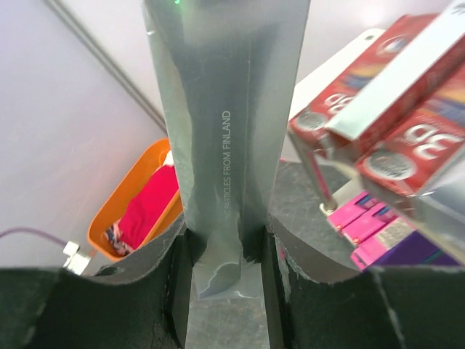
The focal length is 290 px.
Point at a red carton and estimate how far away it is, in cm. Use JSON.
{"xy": [307, 123], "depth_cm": 30.7}
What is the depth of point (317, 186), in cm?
53.7
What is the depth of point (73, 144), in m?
0.80
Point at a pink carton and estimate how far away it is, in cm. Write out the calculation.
Position in the image: (380, 214)
Opposite edges: (362, 215), (374, 232)
Size in the image = sqrt((374 - 362)^2 + (232 - 215)^2) = 21 px
True size: about 3.6 cm
Distance from the camera = focal length * true size / size in the image = 290 * 3.6 / 21 = 49.7 cm
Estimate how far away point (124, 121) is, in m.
0.90
